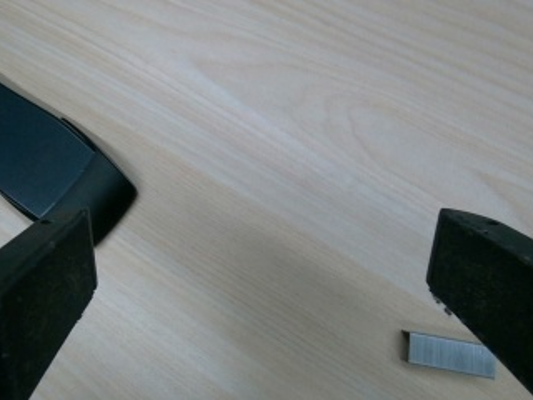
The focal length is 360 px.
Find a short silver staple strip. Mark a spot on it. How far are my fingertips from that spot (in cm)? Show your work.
Where the fingertips would meet: at (258, 220), depth ≈ 11.2 cm
Short silver staple strip: at (442, 354), depth ≈ 15.0 cm
Ahead = object depth - fingertip depth = 15.0 - 11.2 = 3.8 cm
Right of the fingertips ≈ 8.0 cm
Down from the fingertips ≈ 5.8 cm
Straight-line distance = √(ahead² + right² + down²) = √(3.8² + 8.0² + 5.8²) = 10.6 cm
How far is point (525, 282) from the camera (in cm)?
6.8
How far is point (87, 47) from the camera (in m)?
0.21
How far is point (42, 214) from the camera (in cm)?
17.1
